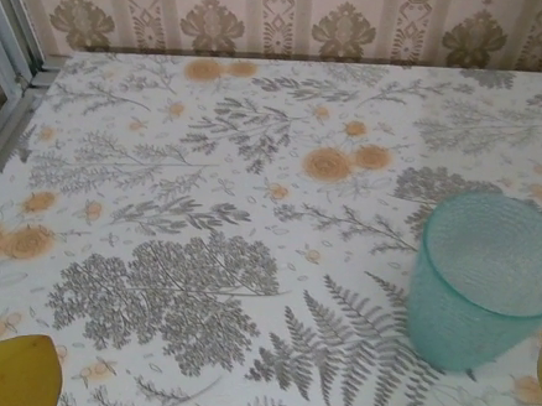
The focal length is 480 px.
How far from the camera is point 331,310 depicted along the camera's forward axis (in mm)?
329

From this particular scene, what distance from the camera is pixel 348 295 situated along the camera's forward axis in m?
0.34

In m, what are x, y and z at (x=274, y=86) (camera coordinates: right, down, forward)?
(0.003, -0.119, 0.485)

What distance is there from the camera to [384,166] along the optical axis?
0.41 m

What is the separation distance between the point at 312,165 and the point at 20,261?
0.24m

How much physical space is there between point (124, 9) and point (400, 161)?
32.6 centimetres

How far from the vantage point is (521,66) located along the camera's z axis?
0.52 m

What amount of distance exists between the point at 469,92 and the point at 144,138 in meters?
0.33

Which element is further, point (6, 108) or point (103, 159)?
point (6, 108)

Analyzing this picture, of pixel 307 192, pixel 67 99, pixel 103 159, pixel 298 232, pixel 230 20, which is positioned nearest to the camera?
pixel 298 232

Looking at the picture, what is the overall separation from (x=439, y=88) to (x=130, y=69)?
1.054 ft

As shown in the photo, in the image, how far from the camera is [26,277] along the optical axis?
346mm

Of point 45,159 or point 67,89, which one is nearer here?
point 45,159

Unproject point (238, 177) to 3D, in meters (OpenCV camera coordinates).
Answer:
(-0.027, -0.022, 0.406)

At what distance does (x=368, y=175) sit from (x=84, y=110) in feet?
0.90

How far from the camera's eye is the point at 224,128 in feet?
1.46

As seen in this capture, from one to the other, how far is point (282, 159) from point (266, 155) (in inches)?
0.58

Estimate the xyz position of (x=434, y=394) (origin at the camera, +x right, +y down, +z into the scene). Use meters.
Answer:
(0.099, 0.116, 0.293)

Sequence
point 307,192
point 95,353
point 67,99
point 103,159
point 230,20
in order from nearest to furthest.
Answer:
point 95,353
point 307,192
point 103,159
point 67,99
point 230,20

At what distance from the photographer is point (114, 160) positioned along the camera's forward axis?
419mm

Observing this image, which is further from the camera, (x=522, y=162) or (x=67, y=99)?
(x=67, y=99)

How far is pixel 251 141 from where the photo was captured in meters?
0.43

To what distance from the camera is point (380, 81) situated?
0.49 meters
